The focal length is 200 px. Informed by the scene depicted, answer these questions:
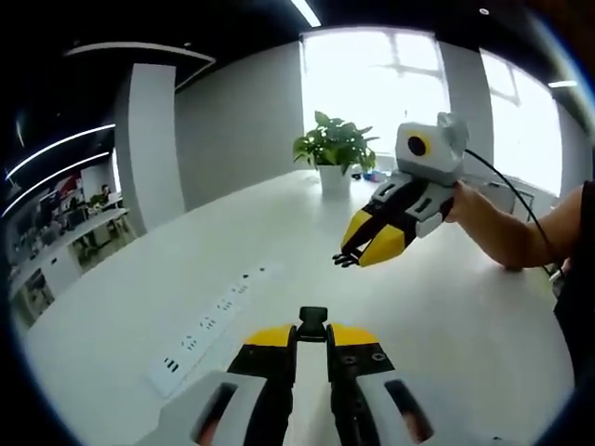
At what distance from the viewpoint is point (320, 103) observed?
2.045 meters

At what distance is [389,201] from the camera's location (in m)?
0.198

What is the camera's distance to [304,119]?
2.109 m

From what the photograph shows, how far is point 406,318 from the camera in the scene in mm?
222

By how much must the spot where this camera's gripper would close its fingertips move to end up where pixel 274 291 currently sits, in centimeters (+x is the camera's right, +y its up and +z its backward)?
(-4.7, -4.0, -17.1)

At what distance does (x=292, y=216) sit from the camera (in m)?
0.601

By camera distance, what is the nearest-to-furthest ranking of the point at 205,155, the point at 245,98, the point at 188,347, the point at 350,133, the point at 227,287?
the point at 188,347
the point at 227,287
the point at 350,133
the point at 245,98
the point at 205,155

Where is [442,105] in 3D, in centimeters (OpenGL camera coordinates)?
(159.1, 149.6, -152.0)

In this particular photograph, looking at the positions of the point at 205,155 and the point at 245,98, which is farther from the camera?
the point at 205,155

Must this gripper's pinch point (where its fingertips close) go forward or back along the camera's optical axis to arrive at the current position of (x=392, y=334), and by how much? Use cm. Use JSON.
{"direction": "forward", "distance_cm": 7.9}

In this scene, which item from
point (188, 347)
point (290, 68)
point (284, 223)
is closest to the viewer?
point (188, 347)

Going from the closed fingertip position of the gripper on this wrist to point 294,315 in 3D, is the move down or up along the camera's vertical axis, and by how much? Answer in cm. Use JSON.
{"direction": "down", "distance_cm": 6.1}

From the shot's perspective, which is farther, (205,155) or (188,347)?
(205,155)

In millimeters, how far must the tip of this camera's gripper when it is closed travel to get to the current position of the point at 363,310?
158

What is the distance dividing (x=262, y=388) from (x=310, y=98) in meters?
2.620

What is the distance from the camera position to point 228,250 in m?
0.425

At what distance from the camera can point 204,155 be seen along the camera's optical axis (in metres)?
2.465

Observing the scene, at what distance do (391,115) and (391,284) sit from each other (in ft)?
7.465

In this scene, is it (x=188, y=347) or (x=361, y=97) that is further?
(x=361, y=97)

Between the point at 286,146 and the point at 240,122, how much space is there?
750 millimetres

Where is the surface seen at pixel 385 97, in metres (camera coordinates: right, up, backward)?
(0.921, 1.583, -1.753)

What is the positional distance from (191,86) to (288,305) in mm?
3524

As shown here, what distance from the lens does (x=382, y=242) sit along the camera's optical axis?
16.7 cm

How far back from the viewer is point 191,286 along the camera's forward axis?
30.4 cm

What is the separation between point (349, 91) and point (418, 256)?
7.632ft

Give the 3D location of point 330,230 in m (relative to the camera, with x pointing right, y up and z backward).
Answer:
(0.061, 0.005, -0.491)

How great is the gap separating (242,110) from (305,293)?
8.704 ft
